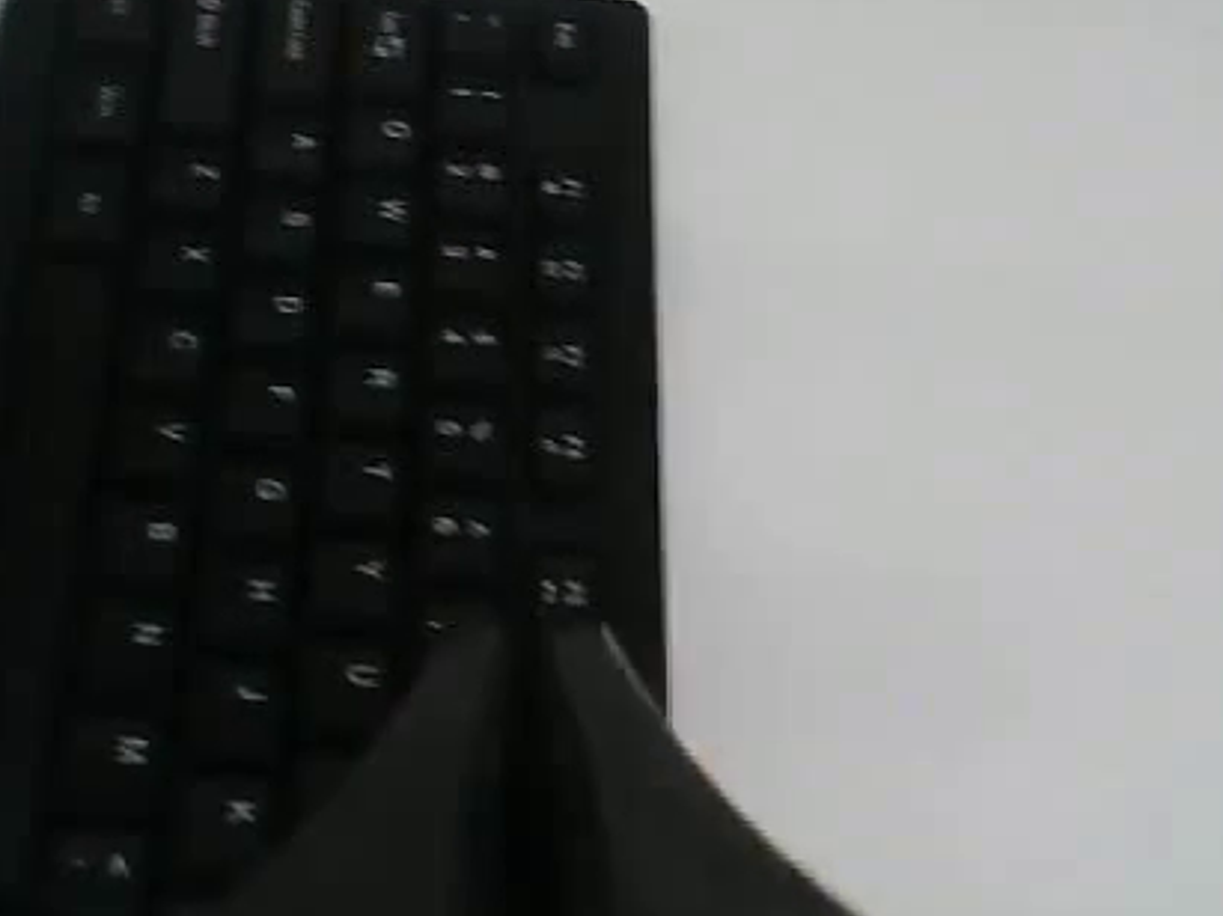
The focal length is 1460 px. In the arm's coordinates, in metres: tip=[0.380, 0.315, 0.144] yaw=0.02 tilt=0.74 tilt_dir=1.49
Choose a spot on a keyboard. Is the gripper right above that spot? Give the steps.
Keyboard: at (278, 388)
Spot straight below the gripper: (412, 898)
Offset right in the image ≈ -0.030 m
Offset up in the image ≈ 0.090 m
Image right, in the arm's axes = (cos(yaw), sin(yaw)) = (cos(0.02), sin(0.02)) = (1.000, 0.020)
Image up, in the arm's axes = (-sin(yaw), cos(yaw)) = (-0.020, 1.000)
Move = offset right × image right + offset up × image up = -0.030 × (1.000, 0.020) + 0.090 × (-0.020, 1.000) = (-0.032, 0.089) m
Target = tip + move = (0.380, 0.315) + (-0.032, 0.089) = (0.348, 0.404) m
Distance to move = √((-0.032)² + 0.089²) = 0.095 m
Lined up (within 0.02 m)? 0.095 ≥ 0.02, so no
